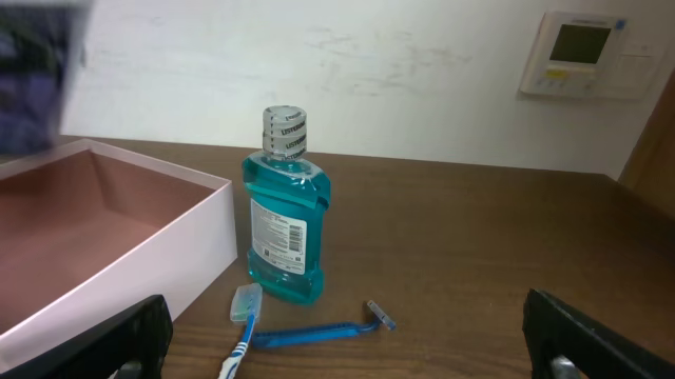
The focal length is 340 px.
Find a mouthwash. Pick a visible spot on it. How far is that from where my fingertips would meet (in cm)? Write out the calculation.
Where the fingertips would meet: pixel (333, 313), depth ≈ 9.5 cm
Mouthwash: pixel (287, 183), depth ≈ 25.3 cm
Forward = object depth − fingertip depth = 25.3 − 9.5 = 15.8 cm
Right of the fingertips ≈ -3.5 cm
Down from the fingertips ≈ -3.8 cm
Straight-line distance = √(forward² + right² + down²) = √(15.8² + (-3.5)² + (-3.8)²) = 16.6 cm
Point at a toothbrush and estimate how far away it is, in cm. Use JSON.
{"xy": [247, 301], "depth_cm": 30.1}
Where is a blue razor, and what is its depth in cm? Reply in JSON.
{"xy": [266, 340], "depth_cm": 26.9}
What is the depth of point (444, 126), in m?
0.61
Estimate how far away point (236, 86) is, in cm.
57.0
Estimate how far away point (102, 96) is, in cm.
57.3
